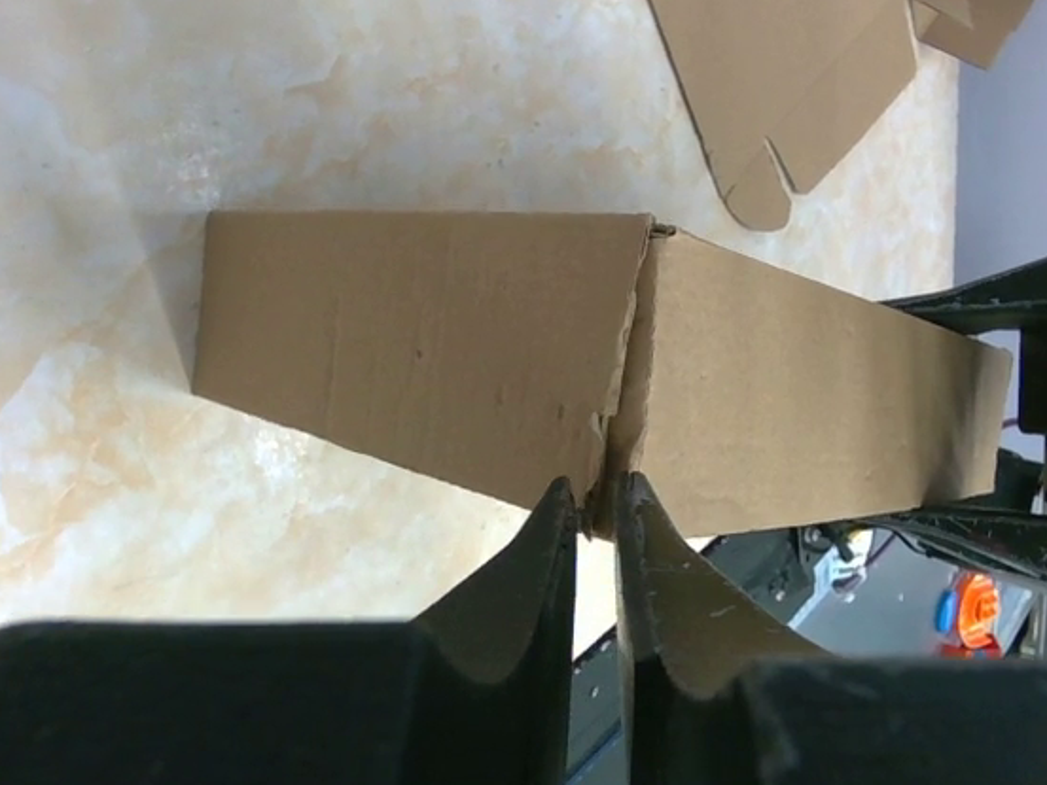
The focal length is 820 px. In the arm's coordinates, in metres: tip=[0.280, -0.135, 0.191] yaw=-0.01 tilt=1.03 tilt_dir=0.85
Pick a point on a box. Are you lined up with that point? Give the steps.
Box: at (510, 350)
Going straight down, the gripper lands at: (401, 440)
Offset right in the image ≈ 0.008 m
Offset up in the image ≈ 0.023 m
Image right, in the arm's axes = (cos(yaw), sin(yaw)) = (cos(-0.01), sin(-0.01)) = (1.000, -0.010)
Image up, in the arm's axes = (-sin(yaw), cos(yaw)) = (0.010, 1.000)
Move = offset right × image right + offset up × image up = 0.008 × (1.000, -0.010) + 0.023 × (0.010, 1.000) = (0.008, 0.023) m
Goal = tip + move = (0.280, -0.135) + (0.008, 0.023) = (0.288, -0.112) m
Distance to move = √(0.008² + 0.023²) = 0.024 m
Lined up (within 0.02 m)? 0.024 ≥ 0.02, so no
